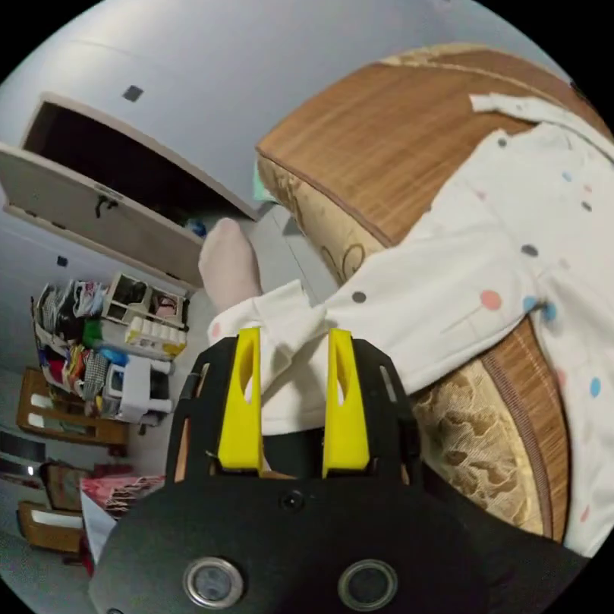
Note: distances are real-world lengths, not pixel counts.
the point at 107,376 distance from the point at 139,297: 0.8 metres
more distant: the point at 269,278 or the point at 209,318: The point at 209,318
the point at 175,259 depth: 1.6 metres
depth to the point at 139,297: 1.6 metres
